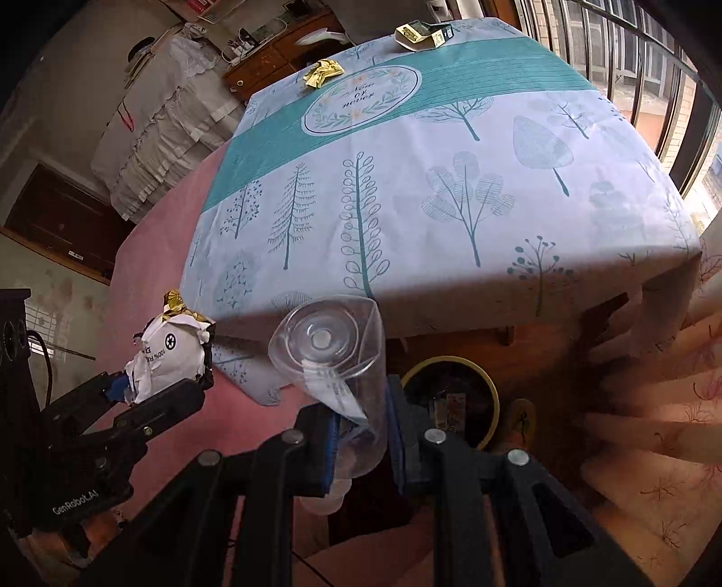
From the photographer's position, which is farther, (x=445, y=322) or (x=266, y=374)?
(x=266, y=374)

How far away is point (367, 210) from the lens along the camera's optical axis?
24.1 cm

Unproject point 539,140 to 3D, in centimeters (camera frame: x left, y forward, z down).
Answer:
(-16.7, 18.2, -16.1)

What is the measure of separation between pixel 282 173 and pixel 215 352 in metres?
0.295

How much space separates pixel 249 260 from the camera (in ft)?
0.988

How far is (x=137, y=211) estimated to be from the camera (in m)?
1.636

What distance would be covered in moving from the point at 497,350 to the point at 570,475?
0.469 metres

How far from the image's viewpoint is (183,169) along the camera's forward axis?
54.28 inches

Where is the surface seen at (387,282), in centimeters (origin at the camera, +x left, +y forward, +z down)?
(-2.0, 21.3, -2.2)

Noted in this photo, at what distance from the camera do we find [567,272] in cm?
15.8

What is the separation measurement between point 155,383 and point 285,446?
90mm

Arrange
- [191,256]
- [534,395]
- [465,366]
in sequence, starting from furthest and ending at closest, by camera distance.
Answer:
[534,395]
[465,366]
[191,256]

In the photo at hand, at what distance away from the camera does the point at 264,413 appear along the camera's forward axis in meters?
0.464

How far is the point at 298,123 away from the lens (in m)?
0.369

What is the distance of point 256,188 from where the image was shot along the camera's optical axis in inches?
13.77

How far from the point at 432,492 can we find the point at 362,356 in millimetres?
59

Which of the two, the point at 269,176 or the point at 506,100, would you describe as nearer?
the point at 506,100

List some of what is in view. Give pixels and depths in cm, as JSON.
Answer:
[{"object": "round yellow-rimmed bin", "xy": [451, 398], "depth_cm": 64.9}]
